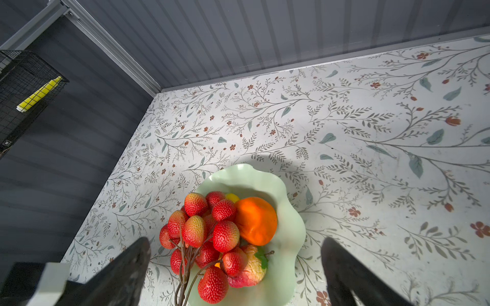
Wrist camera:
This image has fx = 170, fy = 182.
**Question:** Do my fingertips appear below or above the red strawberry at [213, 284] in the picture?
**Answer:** above

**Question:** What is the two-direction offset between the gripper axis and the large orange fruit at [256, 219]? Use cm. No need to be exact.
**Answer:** 3 right, 12 down

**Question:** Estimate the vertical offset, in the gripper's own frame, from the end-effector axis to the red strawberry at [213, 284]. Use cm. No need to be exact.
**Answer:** 16 down

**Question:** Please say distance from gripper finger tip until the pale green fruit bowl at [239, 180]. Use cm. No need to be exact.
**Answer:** 25

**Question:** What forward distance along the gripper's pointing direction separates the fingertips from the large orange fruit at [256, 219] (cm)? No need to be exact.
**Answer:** 13

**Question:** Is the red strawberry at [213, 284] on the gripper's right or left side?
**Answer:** left

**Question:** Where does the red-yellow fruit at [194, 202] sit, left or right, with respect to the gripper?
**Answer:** left

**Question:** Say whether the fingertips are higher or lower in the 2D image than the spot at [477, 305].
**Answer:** higher

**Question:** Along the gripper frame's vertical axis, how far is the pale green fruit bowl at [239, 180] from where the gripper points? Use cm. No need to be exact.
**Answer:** 12 down

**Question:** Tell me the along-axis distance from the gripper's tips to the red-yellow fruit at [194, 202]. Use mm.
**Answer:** 149

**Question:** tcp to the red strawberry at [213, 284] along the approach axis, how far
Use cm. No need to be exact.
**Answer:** 6

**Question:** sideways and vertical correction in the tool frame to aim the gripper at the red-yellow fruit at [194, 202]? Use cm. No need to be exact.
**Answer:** 6 left, 11 down

